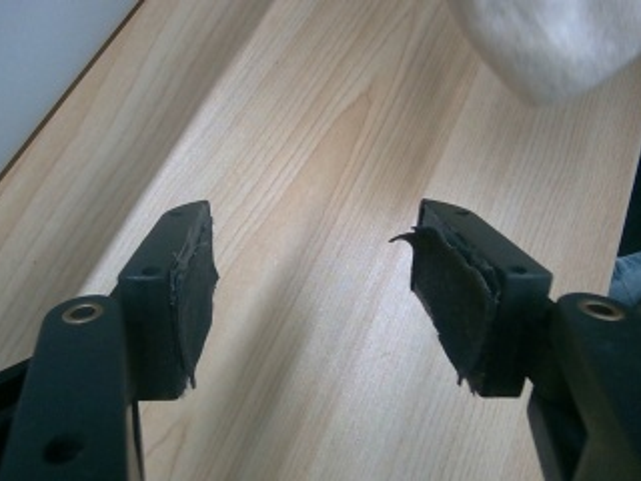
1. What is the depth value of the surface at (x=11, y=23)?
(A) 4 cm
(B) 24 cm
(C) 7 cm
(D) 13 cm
(D)
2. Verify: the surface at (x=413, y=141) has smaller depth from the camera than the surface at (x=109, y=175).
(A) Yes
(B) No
(B)
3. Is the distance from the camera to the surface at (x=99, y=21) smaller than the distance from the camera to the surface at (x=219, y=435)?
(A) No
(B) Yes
(A)
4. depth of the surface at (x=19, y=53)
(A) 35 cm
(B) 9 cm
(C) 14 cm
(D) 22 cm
(C)
